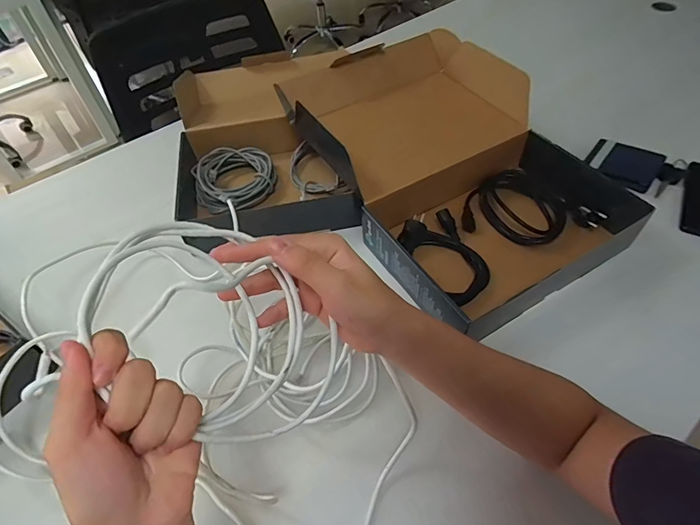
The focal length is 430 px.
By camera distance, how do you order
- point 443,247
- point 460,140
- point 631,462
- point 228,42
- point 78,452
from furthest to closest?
point 228,42, point 460,140, point 443,247, point 631,462, point 78,452

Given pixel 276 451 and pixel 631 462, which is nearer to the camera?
pixel 631 462

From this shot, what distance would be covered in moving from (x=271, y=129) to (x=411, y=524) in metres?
0.665

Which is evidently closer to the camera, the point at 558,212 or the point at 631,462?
the point at 631,462

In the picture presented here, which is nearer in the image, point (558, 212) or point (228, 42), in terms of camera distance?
point (558, 212)

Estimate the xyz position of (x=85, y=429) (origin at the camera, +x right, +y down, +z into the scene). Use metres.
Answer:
(-0.143, 0.090, 0.231)

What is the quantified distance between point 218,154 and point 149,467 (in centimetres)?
63.0

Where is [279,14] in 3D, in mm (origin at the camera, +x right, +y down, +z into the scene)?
(-415, -1464, 2531)

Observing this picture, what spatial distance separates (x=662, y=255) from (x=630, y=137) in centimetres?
147.5

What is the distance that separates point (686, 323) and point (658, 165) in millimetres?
272

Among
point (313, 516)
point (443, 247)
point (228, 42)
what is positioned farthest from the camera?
point (228, 42)

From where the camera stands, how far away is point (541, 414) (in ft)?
1.213

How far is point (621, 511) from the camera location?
33.3 cm

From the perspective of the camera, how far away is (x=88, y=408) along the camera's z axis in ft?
0.776

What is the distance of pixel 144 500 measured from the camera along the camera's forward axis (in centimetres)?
24.1

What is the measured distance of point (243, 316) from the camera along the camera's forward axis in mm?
533

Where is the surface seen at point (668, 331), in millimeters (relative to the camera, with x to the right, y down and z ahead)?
(531, 115, 713)

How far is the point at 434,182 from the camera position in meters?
0.740

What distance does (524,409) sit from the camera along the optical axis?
0.369 m

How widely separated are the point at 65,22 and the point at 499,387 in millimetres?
2170

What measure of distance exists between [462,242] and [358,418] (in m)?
0.320

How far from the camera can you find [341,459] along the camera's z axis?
1.546 ft

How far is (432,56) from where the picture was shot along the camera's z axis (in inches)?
33.16
